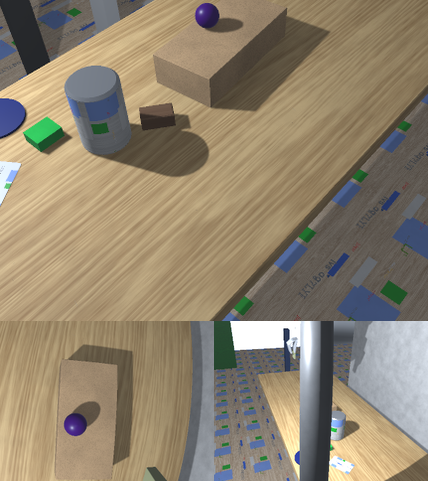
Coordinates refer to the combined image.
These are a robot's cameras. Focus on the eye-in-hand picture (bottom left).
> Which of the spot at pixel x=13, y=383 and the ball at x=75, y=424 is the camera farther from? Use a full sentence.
Between the spot at pixel x=13, y=383 and the ball at x=75, y=424, the greater distance from the camera belongs to the spot at pixel x=13, y=383.
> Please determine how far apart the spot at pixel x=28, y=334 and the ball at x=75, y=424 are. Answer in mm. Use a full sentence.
The distance of the spot at pixel x=28, y=334 from the ball at x=75, y=424 is about 235 mm.
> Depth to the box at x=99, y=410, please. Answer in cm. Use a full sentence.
Seen from the camera, the box at x=99, y=410 lies at a depth of 34.9 cm.
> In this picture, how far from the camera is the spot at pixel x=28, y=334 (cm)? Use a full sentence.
In this image, the depth of the spot at pixel x=28, y=334 is roughly 37.2 cm.
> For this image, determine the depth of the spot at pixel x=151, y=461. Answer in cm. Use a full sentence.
The spot at pixel x=151, y=461 lies at roughly 44.5 cm from the camera.
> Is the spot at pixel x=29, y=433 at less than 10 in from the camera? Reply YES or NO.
NO
